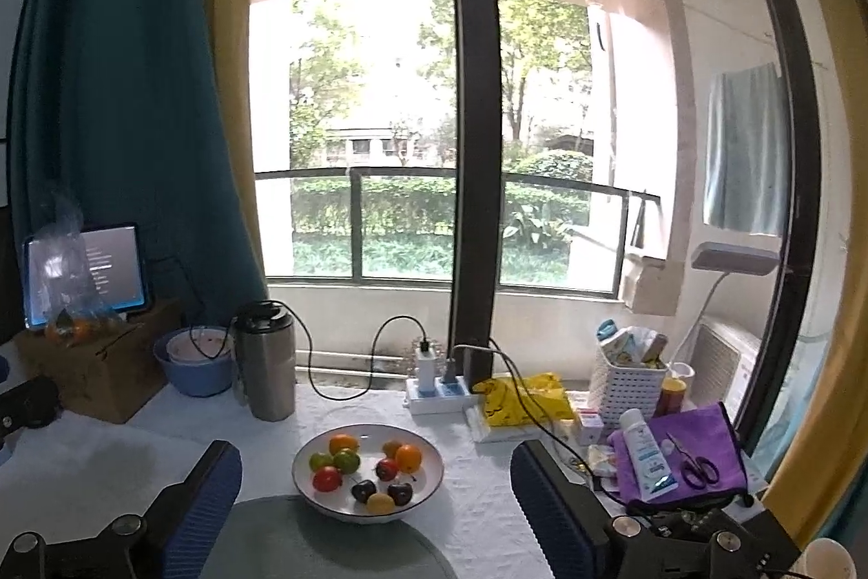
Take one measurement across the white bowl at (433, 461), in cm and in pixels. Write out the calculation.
True size ≈ 18.0 cm
Edges: (291, 473), (444, 473)
Size in the image = 444 - 291 = 153 px
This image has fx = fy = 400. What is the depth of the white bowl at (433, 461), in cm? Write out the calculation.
Depth = focal length · true size / size in the image = 400 · 18.0 / 153 = 47.1 cm
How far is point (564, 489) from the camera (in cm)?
9.0
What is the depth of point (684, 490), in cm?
34.4
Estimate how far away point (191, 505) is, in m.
0.086
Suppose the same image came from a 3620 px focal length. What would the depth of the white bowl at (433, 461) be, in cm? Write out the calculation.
Depth = focal length · true size / size in the image = 3620 · 18.0 / 153 = 425.9 cm
